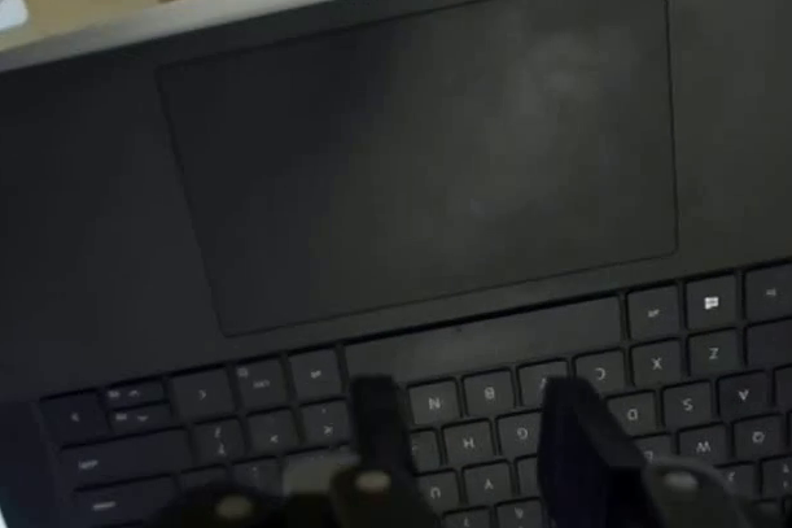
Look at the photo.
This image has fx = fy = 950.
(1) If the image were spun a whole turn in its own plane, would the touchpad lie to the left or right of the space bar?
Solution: left
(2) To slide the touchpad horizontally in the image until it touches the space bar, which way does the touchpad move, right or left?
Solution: right
